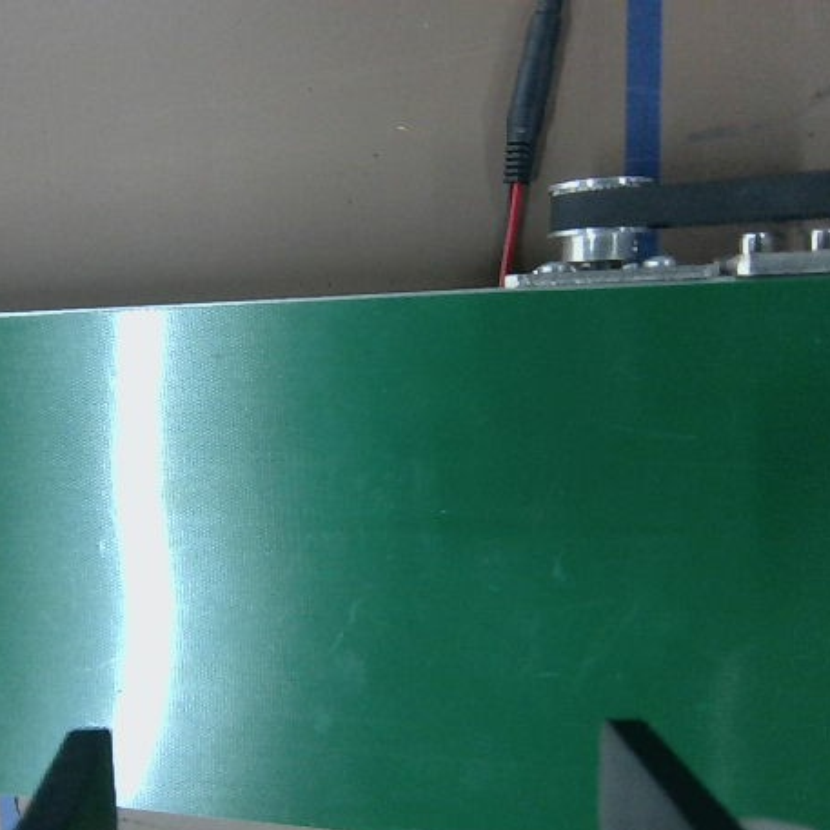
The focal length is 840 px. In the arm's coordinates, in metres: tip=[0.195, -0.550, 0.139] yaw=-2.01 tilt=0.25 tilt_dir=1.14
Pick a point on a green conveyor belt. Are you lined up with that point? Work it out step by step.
Green conveyor belt: at (355, 554)
Where the gripper would land: (401, 624)
Gap right in the picture ≈ -0.012 m
Gap up in the picture ≈ 0.020 m
Picture right, in the arm's axes = (cos(yaw), sin(yaw)) = (cos(-2.01), sin(-2.01)) = (-0.425, -0.905)
Picture up, in the arm's axes = (-sin(yaw), cos(yaw)) = (0.905, -0.425)
Move = gap right × picture right + gap up × picture up = -0.012 × (-0.425, -0.905) + 0.020 × (0.905, -0.425) = (0.023, 0.002) m
Target = tip + move = (0.195, -0.550) + (0.023, 0.002) = (0.218, -0.548) m
Length of the move = √(0.023² + 0.002²) = 0.023 m
Lined up (within 0.02 m)? 0.023 ≥ 0.02, so no
